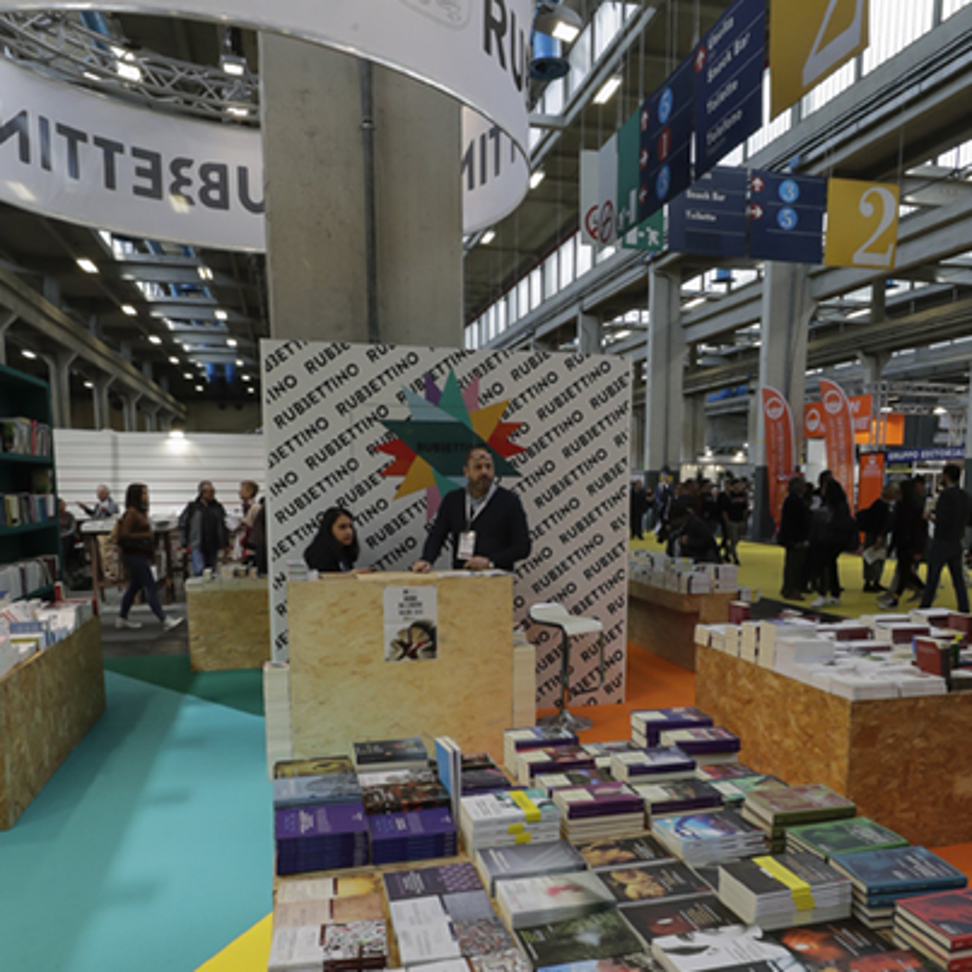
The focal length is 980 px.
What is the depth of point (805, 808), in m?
2.29
